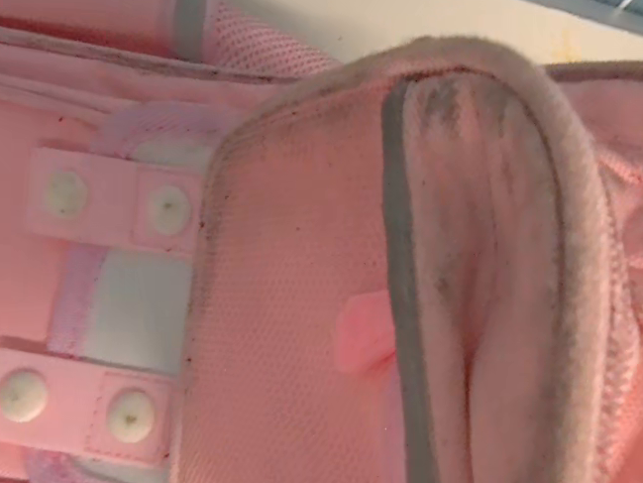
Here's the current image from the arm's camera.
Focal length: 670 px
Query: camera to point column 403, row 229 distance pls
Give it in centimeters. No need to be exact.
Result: approx. 13 centimeters
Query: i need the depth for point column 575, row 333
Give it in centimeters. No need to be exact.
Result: approx. 8 centimeters
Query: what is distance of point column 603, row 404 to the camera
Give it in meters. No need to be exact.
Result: approx. 0.08 meters
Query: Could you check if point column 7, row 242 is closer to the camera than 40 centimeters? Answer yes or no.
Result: yes
